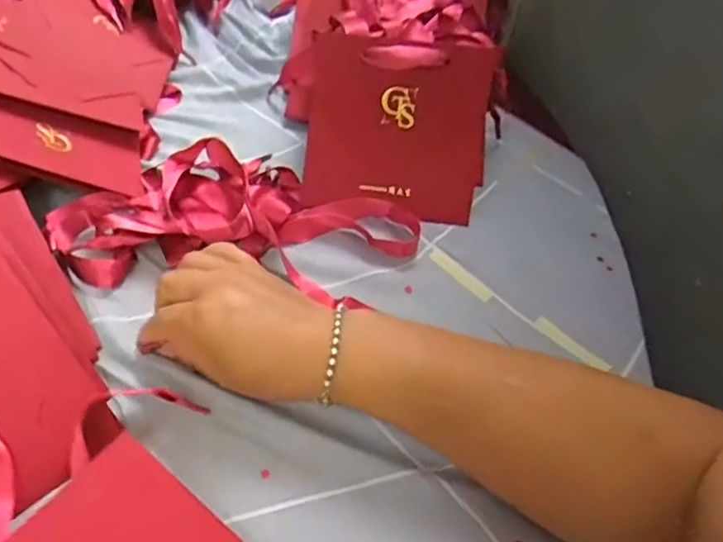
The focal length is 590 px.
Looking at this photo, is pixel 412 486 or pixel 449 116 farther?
pixel 449 116

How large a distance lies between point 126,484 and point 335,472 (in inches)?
4.49

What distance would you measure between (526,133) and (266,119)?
250 millimetres

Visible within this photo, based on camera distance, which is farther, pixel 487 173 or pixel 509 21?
pixel 509 21

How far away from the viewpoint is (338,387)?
1.060 ft

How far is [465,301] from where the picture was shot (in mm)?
443

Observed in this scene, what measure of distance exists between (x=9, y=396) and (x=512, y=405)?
0.907 ft

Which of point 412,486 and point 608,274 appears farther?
point 608,274

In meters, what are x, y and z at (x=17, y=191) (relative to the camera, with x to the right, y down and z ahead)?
(-0.243, -0.056, 0.400)

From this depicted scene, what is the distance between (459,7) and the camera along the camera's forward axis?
0.57 m

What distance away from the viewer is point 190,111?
559mm

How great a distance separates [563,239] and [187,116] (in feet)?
1.18

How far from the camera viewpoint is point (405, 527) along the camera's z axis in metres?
0.33

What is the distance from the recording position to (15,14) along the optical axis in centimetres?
52.3

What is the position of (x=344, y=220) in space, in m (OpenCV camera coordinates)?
(-0.013, -0.039, 0.457)

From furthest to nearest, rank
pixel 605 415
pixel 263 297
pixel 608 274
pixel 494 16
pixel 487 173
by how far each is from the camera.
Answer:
pixel 494 16
pixel 487 173
pixel 608 274
pixel 263 297
pixel 605 415

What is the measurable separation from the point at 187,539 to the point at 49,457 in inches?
3.59

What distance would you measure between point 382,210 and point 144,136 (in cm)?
22.2

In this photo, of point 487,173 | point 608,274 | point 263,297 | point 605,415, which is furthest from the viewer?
point 487,173

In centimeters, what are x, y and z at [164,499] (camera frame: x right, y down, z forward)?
(-10.3, 12.0, 30.3)

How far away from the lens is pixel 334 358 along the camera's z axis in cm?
32.3

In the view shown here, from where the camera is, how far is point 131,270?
422 mm

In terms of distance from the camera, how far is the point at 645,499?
0.30 meters
